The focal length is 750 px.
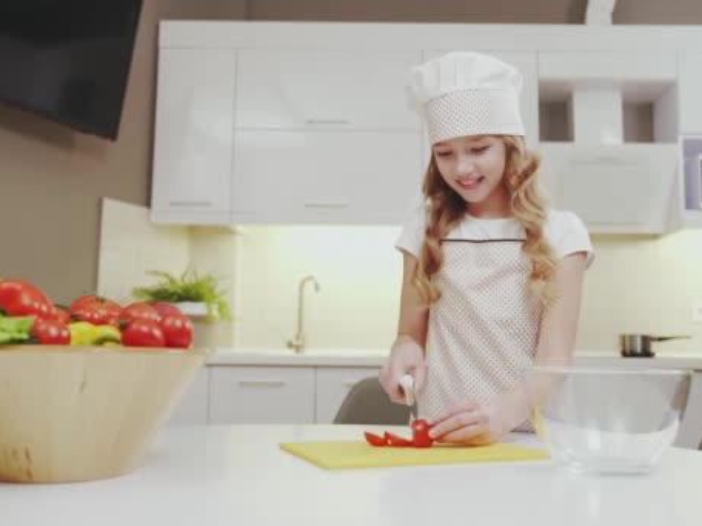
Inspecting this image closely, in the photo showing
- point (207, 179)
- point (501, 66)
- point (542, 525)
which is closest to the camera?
point (542, 525)

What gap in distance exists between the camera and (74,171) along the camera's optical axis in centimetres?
278

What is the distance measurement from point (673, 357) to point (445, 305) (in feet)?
5.10

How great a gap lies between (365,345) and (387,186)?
2.41 feet

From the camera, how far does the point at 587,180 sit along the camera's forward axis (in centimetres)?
296

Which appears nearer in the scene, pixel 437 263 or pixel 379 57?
pixel 437 263

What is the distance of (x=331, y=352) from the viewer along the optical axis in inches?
123

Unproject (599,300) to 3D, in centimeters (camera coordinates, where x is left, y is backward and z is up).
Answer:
(-108, -320, -16)

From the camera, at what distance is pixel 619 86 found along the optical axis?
122 inches

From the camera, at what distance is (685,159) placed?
306cm

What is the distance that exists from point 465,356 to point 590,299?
190 cm

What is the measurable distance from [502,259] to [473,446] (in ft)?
1.91

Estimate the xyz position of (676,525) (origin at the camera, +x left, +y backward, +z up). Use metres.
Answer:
(-0.25, -0.55, -0.20)

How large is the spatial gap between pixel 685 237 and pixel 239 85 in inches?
79.8

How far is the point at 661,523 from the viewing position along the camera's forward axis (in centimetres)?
56

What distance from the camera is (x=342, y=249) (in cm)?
333

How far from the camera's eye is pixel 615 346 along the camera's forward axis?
3.19m

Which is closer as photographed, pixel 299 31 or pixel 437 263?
pixel 437 263

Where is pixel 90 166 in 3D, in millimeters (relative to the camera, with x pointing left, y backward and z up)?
(974, -2851, 360)

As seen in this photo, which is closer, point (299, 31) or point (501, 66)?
point (501, 66)

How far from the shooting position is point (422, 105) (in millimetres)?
1437

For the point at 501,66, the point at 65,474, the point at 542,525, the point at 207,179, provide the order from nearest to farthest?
the point at 542,525 < the point at 65,474 < the point at 501,66 < the point at 207,179

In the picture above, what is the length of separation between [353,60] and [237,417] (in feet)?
4.93
